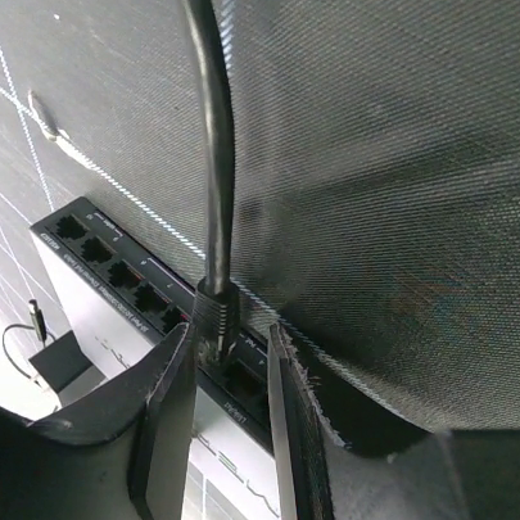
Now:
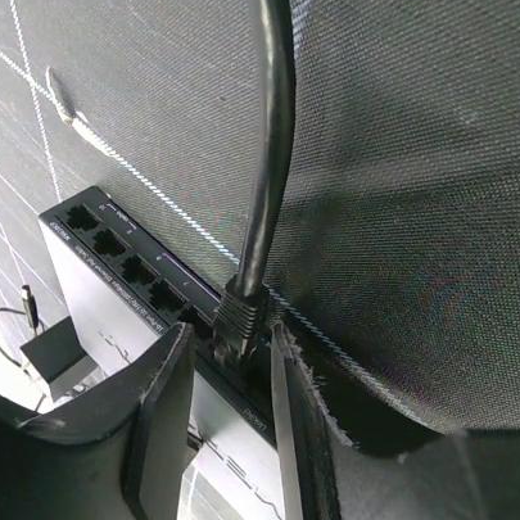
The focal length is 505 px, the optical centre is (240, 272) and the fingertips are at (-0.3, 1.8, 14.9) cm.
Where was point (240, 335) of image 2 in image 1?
[215, 332]
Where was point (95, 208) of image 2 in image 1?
[83, 218]
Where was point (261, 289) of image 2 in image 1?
[229, 287]
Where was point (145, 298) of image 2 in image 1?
[131, 301]
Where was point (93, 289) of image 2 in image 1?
[85, 296]
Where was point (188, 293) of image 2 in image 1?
[171, 294]
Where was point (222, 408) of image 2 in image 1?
[208, 404]
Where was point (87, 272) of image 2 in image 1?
[77, 280]
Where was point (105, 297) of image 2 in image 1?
[96, 303]
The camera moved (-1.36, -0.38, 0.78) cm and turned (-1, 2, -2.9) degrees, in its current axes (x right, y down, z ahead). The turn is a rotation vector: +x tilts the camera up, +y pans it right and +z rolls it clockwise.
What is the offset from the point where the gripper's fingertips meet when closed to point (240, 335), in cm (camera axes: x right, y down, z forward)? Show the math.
Match in image 1: (215, 332)
Lens distortion: small
With the camera's turn undone = (215, 332) rotated by (1, -2, 2.9) degrees = (195, 321)
Shift in x = 195 - 240 = -45 px
Pixels from centre = 195 - 240 = -45 px
Depth = (focal length * move right - pixels from centre * move ahead) / shift = (505 * (-1.36) - (-45) * 0.78) / (-45) = (-686.8 - (-35.1)) / (-45) = -651.7 / (-45) = 14.5 cm
Right of the camera = (x - centre x) * depth / focal length = (240 - 240) * 14.5 / 505 = 0.0 cm
Down from the camera = (y - centre y) * depth / focal length = (335 - 272) * 14.5 / 505 = 1.8 cm
Offset = (right, down, depth) - fingertips = (0.0, 1.8, 14.5) - (-0.3, 1.8, 14.9) = (0.3, 0.0, -0.4) cm
If I closed now, would that point be between the fingertips? yes
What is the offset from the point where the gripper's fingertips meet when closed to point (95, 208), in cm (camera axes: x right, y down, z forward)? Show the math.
Match in image 1: (83, 218)
Lens distortion: small
With the camera's turn undone = (83, 218) rotated by (1, -2, 2.9) degrees = (66, 200)
Shift in x = 66 - 95 = -29 px
Pixels from centre = 66 - 240 = -174 px
Depth = (focal length * move right - pixels from centre * move ahead) / shift = (505 * (-1.36) - (-174) * 0.78) / (-29) = (-686.8 - (-135.72)) / (-29) = -551.08 / (-29) = 19.0 cm
Right of the camera = (x - centre x) * depth / focal length = (95 - 240) * 19.0 / 505 = -5.5 cm
Down from the camera = (y - centre y) * depth / focal length = (208 - 272) * 19.0 / 505 = -2.4 cm
Offset = (right, down, depth) - fingertips = (-5.5, -2.4, 19.0) - (-0.3, 1.8, 14.9) = (-5.2, -4.2, 4.1) cm
If I closed now, would that point be between the fingertips? no
